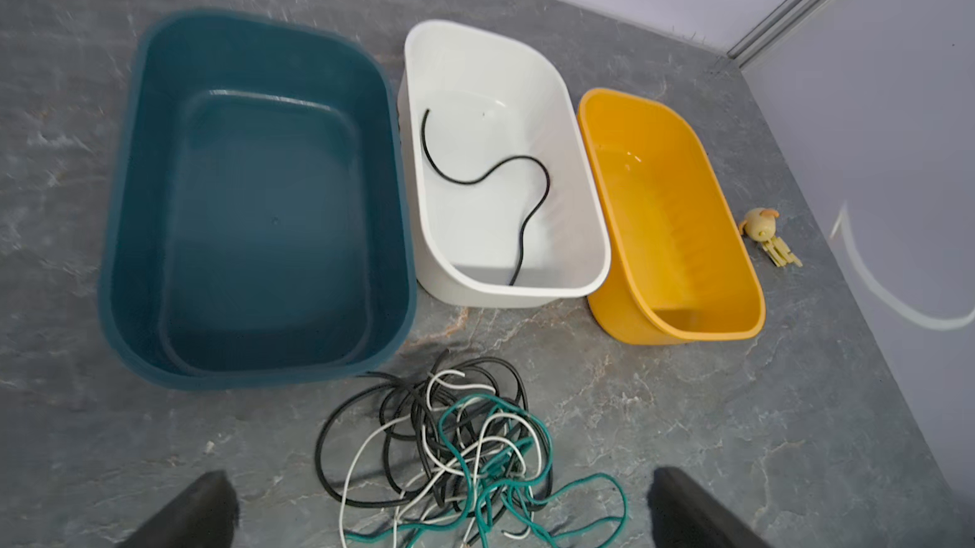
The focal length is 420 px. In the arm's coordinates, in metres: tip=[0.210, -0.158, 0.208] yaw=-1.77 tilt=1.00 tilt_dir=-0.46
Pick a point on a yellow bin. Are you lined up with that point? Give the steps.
Yellow bin: pixel (680, 291)
Spot straight below the gripper: (308, 497)
Offset right in the image ≈ 0.360 m
Offset up in the image ≈ 0.176 m
Image right, in the arm's axes = (cos(yaw), sin(yaw)) = (cos(-1.77), sin(-1.77)) = (-0.198, -0.980)
Image up, in the arm's axes = (-sin(yaw), cos(yaw)) = (0.980, -0.198)
Move = offset right · image right + offset up · image up = 0.360 · (-0.198, -0.980) + 0.176 · (0.980, -0.198) = (0.101, -0.388) m
Goal = tip + move = (0.210, -0.158) + (0.101, -0.388) = (0.311, -0.546) m
Distance to move = √(0.101² + (-0.388)²) = 0.401 m
Lined up (within 0.02 m)? 0.401 ≥ 0.02, so no
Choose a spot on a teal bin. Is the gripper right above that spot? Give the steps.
Teal bin: pixel (261, 281)
Spot straight below the gripper: (308, 497)
Offset right in the image ≈ -0.048 m
Offset up in the image ≈ 0.126 m
Image right, in the arm's axes = (cos(yaw), sin(yaw)) = (cos(-1.77), sin(-1.77)) = (-0.198, -0.980)
Image up, in the arm's axes = (-sin(yaw), cos(yaw)) = (0.980, -0.198)
Move = offset right · image right + offset up · image up = -0.048 · (-0.198, -0.980) + 0.126 · (0.980, -0.198) = (0.133, 0.022) m
Goal = tip + move = (0.210, -0.158) + (0.133, 0.022) = (0.343, -0.136) m
Distance to move = √(0.133² + 0.022²) = 0.135 m
Lined up (within 0.02 m)? 0.135 ≥ 0.02, so no
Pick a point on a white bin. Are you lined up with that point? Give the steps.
White bin: pixel (489, 89)
Spot straight below the gripper: (308, 497)
Offset right in the image ≈ 0.136 m
Offset up in the image ≈ 0.350 m
Image right, in the arm's axes = (cos(yaw), sin(yaw)) = (cos(-1.77), sin(-1.77)) = (-0.198, -0.980)
Image up, in the arm's axes = (-sin(yaw), cos(yaw)) = (0.980, -0.198)
Move = offset right · image right + offset up · image up = 0.136 · (-0.198, -0.980) + 0.350 · (0.980, -0.198) = (0.316, -0.203) m
Goal = tip + move = (0.210, -0.158) + (0.316, -0.203) = (0.526, -0.361) m
Distance to move = √(0.316² + (-0.203)²) = 0.376 m
Lined up (within 0.02 m)? 0.376 ≥ 0.02, so no
